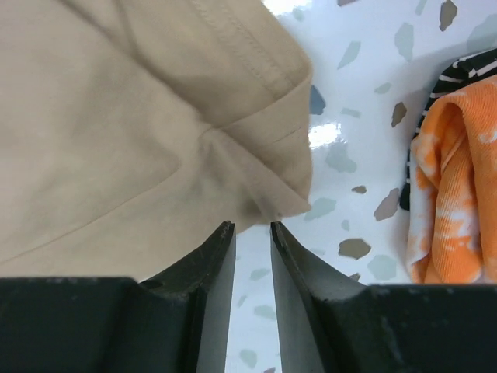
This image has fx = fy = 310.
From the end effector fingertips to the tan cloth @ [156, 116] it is 7.1 centimetres.
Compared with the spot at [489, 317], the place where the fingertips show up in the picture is higher.
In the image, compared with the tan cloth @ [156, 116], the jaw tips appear lower.
